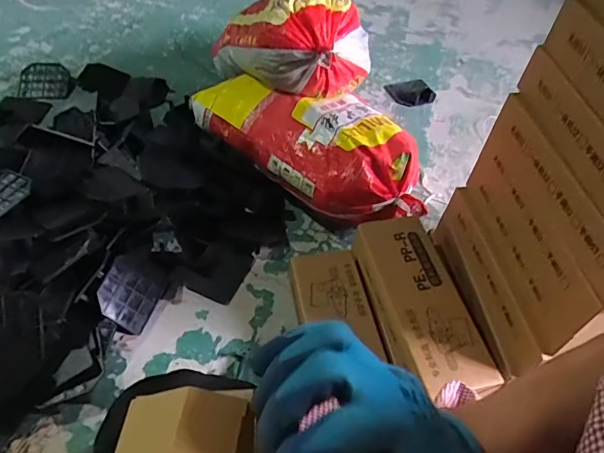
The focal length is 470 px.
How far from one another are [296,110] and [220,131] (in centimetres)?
22.2

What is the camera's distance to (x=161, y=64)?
1.487 m

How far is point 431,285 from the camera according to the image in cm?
82.1

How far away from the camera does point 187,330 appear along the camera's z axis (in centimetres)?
90.6

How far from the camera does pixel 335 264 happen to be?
37.04 inches

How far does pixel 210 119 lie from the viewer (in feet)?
3.876

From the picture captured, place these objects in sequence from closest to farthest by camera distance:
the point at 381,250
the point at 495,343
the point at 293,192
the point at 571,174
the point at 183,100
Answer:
the point at 571,174
the point at 495,343
the point at 381,250
the point at 293,192
the point at 183,100

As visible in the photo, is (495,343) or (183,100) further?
(183,100)

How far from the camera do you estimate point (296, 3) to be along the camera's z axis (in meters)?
1.024

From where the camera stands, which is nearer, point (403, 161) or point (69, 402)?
point (69, 402)

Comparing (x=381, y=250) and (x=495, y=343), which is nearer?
(x=495, y=343)

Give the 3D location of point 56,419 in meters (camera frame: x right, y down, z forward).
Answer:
(-0.412, 0.325, 0.786)

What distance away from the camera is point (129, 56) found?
1.518 m

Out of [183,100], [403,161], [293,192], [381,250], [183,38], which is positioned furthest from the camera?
[183,38]

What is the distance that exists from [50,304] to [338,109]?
68.8cm

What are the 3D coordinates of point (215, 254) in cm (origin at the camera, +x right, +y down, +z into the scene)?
(-18.6, 6.0, 100.6)

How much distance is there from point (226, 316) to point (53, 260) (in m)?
0.336

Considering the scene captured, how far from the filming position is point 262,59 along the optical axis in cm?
104.1

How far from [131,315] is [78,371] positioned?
0.134m

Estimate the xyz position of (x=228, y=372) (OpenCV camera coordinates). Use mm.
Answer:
(-135, 269, 863)

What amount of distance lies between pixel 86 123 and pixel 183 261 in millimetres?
407

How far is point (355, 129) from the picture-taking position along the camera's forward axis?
3.154 ft

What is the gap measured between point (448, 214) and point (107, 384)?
0.707 m
